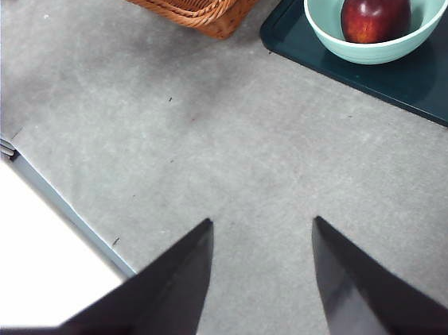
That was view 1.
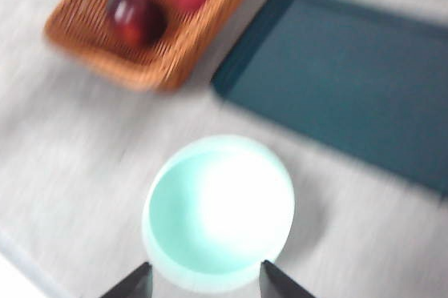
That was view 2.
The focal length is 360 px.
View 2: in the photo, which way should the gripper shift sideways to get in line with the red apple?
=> Left.
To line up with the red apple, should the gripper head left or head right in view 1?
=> Right.
